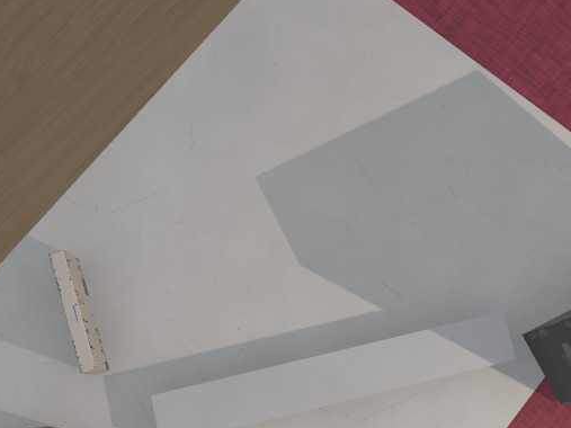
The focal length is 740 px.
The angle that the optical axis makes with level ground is 75°.
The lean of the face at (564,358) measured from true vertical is 0°.
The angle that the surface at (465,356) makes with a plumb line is 90°.
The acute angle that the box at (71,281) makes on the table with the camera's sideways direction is 72°.
